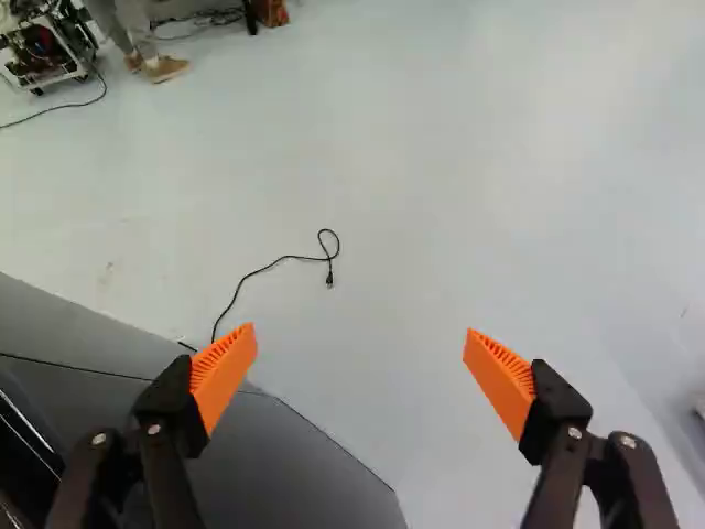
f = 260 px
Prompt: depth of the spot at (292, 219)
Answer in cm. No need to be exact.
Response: About 125 centimeters.

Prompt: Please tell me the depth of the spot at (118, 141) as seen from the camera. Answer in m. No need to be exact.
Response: Close to 1.52 meters.

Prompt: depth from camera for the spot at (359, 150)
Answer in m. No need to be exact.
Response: Approximately 1.46 meters.

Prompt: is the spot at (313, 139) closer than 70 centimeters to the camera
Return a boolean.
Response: False

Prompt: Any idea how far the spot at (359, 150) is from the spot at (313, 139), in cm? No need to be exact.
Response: ~28 centimeters

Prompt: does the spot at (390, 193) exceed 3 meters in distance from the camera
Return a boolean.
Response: False

